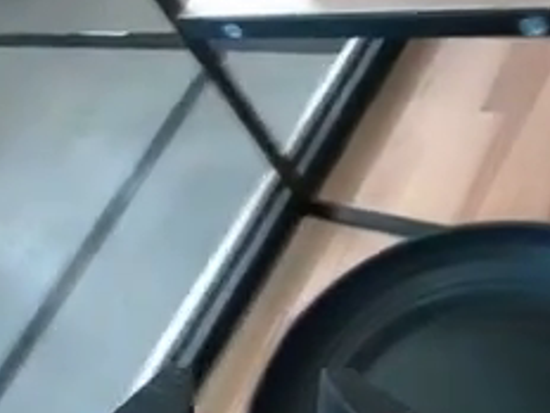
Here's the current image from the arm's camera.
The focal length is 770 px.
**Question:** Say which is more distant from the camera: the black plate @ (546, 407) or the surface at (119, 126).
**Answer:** The surface at (119, 126).

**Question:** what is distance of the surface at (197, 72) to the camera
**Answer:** Approx. 2.25 m.

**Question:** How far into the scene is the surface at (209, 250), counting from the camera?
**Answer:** Approx. 1.77 m.

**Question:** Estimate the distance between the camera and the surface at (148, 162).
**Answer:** Approx. 2.10 m.

